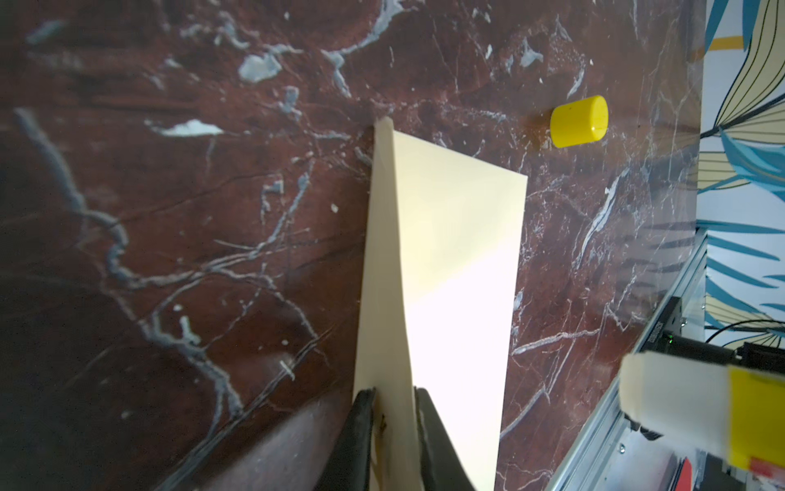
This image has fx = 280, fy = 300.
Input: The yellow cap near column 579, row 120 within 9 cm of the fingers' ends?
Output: no
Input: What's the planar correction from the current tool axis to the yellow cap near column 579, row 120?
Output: right: 11.7 cm, up: 7.6 cm
